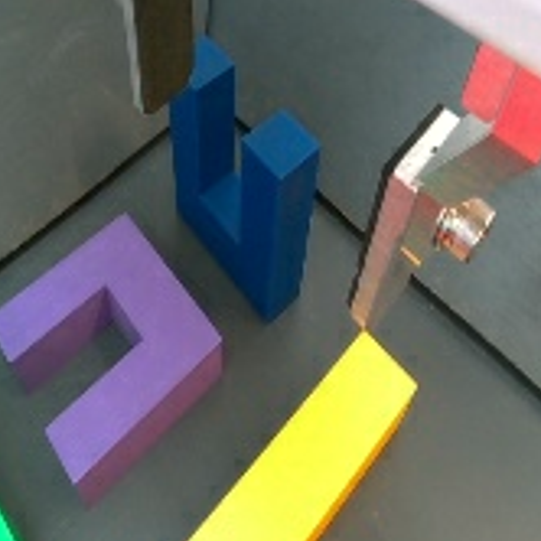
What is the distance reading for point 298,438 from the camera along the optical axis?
261 millimetres

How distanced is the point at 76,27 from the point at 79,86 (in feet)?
0.103

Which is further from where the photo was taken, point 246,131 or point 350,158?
point 246,131

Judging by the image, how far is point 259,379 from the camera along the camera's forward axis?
317 millimetres

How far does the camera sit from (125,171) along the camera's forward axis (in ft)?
1.285

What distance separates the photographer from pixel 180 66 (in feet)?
0.482

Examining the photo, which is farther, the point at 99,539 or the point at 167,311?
the point at 167,311

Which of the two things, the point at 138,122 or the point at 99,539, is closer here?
the point at 99,539

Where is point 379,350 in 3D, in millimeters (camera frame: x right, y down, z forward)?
(60, 33, 290)

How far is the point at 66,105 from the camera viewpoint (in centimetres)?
35.9

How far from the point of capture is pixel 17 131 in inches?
13.35

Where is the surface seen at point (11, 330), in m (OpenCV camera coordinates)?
(-0.151, 0.026, 0.284)

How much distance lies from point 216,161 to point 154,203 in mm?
72

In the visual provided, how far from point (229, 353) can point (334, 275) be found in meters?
0.086

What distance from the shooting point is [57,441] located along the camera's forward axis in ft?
0.841

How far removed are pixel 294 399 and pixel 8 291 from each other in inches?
7.86

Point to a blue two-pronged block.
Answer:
(242, 177)

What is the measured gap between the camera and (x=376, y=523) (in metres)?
0.282
